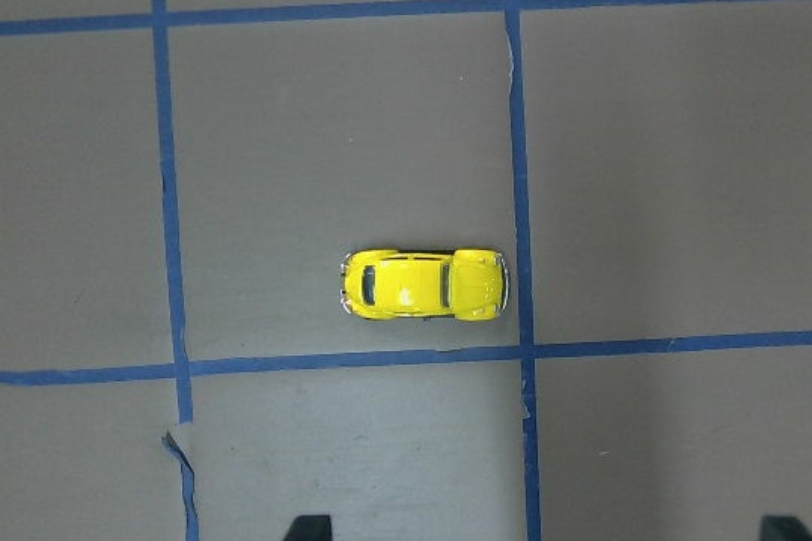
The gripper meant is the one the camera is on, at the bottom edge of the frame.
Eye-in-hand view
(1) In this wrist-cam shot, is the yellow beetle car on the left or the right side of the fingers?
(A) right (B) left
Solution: (B) left
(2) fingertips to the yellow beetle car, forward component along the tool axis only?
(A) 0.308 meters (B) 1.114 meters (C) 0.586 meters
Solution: (A) 0.308 meters
